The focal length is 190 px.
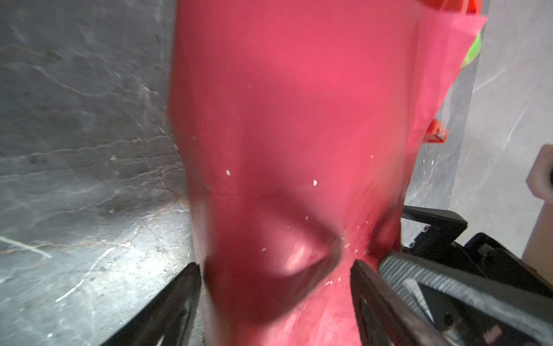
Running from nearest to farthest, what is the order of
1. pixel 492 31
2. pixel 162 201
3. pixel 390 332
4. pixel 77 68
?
1. pixel 390 332
2. pixel 77 68
3. pixel 162 201
4. pixel 492 31

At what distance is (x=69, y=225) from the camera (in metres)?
0.10

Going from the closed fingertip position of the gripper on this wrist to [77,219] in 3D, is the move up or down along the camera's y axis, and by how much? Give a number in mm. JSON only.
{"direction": "up", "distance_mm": 24}

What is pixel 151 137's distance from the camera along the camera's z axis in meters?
0.11

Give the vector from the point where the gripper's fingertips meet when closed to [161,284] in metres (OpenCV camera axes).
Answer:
(-0.076, 0.023, 0.034)

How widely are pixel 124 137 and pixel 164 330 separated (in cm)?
8.9

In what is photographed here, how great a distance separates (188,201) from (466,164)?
68.8 cm

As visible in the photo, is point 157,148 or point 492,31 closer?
point 157,148

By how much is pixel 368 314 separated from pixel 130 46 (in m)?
0.16

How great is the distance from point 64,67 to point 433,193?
22.11 inches

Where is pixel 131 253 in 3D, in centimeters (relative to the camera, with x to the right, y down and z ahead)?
(-8.7, 5.0, 11.5)

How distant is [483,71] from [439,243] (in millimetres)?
557

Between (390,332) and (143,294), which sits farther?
(143,294)

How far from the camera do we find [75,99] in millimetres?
93

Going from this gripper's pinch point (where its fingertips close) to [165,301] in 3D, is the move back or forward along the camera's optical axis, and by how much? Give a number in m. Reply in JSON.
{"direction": "back", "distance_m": 0.024}

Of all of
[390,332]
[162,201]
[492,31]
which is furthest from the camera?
[492,31]

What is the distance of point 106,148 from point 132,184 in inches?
0.87

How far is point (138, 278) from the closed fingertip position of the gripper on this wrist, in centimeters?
9.0

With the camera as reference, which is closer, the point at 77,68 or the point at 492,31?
the point at 77,68

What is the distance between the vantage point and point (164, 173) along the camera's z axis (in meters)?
0.12

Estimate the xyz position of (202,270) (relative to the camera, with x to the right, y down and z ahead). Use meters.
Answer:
(-0.042, 0.056, 0.110)

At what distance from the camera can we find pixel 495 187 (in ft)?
1.59

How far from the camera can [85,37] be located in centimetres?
9.2

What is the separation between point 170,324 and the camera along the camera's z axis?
73 mm

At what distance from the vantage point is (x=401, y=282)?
0.11 metres

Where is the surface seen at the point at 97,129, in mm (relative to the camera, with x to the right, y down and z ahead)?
(-92, -17, 99)

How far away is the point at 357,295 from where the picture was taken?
8.9 cm
